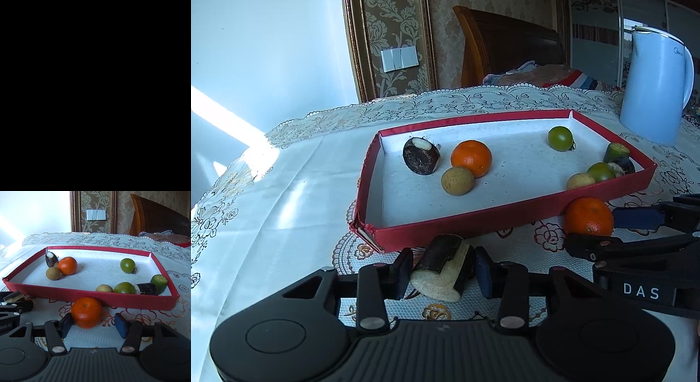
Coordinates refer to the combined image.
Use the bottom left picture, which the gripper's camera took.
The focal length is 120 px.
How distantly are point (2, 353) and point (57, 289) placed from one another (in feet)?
0.441

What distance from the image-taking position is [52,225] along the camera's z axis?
0.792 meters

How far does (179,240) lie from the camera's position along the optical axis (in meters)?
1.115

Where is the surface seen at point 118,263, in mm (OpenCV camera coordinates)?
(61, -61, 306)

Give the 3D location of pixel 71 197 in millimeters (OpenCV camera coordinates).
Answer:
(-169, -646, 669)

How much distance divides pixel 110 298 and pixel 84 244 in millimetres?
330

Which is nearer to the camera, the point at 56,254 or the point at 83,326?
the point at 83,326

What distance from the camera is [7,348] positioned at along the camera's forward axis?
0.045 m

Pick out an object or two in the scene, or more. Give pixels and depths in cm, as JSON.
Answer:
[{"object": "orange", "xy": [87, 312], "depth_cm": 13.8}, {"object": "red-walled tray", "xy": [58, 291], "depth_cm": 17.5}]

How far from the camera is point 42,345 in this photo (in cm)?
12.9

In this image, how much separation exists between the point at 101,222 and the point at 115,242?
0.580 m

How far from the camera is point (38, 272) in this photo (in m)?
0.274

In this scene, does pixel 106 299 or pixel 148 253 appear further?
pixel 148 253

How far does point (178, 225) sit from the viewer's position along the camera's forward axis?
4.624 feet

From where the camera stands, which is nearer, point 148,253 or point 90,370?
point 90,370

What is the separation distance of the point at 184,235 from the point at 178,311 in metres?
1.898

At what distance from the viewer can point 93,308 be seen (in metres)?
0.142

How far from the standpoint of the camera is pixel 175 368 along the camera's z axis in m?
0.036
